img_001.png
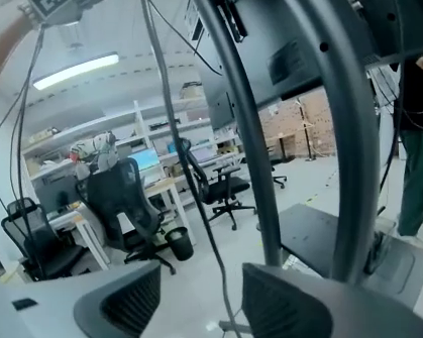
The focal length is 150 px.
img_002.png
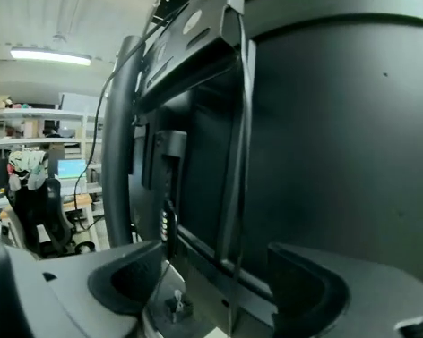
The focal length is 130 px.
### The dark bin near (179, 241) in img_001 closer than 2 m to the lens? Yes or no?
Yes.

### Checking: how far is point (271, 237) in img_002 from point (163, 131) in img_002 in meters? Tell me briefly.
Roughly 0.24 m.

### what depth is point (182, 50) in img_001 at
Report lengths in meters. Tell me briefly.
Close to 2.57 m.

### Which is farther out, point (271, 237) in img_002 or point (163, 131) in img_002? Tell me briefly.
My answer is point (163, 131) in img_002.

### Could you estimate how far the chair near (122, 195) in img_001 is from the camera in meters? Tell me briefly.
Somewhere near 1.05 m.

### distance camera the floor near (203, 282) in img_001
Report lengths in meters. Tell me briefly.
Roughly 0.97 m from the viewpoint.

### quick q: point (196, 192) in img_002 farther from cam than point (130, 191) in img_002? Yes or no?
No.

